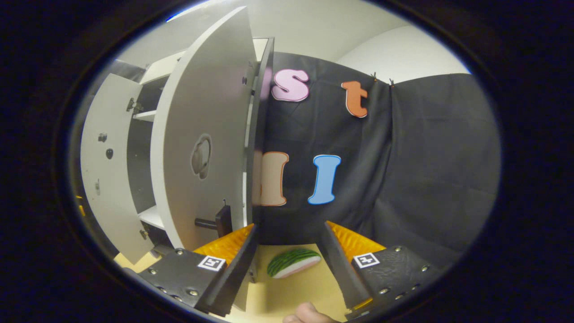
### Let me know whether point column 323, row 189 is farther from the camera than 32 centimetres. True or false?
True

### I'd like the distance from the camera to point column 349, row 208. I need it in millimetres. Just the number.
810

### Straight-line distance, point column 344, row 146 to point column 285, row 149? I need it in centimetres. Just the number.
32.4

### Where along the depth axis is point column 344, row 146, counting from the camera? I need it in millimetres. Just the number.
743

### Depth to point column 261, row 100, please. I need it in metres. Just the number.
0.312

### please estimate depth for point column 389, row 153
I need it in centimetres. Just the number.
76.1

